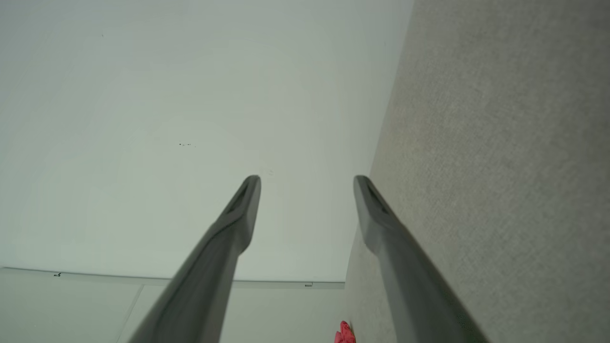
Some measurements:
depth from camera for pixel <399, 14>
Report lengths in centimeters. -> I'd estimate 49.6 cm.
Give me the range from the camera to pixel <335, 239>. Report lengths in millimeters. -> Approximately 920 mm.
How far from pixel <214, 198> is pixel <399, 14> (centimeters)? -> About 75.0 cm.
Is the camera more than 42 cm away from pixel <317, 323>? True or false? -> True.
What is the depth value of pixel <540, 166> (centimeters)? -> I'd say 13.2 cm.
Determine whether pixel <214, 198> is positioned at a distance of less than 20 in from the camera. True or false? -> False.
